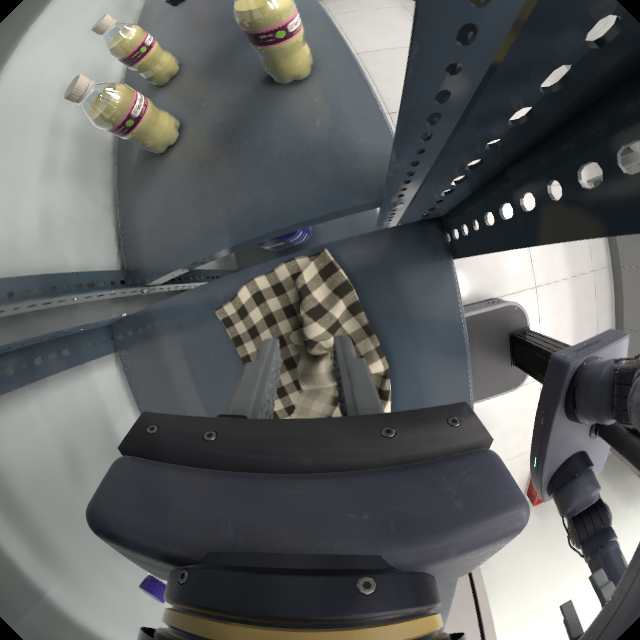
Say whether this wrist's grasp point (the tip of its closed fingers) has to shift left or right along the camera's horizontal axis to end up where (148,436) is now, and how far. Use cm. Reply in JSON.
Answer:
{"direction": "left", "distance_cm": 4.4}

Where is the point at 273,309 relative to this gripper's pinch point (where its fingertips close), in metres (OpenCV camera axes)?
(-0.030, -0.028, 0.052)

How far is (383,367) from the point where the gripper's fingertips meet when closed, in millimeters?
67

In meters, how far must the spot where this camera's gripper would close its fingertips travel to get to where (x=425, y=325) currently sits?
0.099

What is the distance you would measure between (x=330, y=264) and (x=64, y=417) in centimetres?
32.6

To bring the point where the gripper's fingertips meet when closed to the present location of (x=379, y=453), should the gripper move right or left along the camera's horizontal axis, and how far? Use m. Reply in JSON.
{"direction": "right", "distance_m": 0.023}

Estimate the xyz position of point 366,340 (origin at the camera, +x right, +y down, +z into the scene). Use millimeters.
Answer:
(35, 16, 198)

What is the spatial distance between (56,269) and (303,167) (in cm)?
31.8

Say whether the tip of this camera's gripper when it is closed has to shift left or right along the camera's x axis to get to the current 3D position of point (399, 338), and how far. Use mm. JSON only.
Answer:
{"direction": "right", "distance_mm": 71}

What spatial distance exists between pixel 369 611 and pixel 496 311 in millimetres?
1307

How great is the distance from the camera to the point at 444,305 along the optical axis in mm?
191

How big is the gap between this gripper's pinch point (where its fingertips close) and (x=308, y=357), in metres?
0.045

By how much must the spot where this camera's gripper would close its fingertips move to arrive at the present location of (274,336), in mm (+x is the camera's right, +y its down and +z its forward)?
(-30, -5, 55)

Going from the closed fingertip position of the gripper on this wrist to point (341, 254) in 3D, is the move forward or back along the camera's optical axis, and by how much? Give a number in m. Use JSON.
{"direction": "forward", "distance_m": 0.036}

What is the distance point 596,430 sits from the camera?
0.361 metres

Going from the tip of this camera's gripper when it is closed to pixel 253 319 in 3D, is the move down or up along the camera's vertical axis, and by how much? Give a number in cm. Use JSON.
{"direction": "up", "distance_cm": 2.0}

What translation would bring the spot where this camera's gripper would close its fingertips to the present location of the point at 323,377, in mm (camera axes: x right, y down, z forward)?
(11, 23, 29)

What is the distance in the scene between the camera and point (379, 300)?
0.655 ft

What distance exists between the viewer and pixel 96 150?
0.248 metres

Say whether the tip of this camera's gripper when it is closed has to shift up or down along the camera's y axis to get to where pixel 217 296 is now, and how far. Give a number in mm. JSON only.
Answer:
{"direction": "up", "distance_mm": 40}
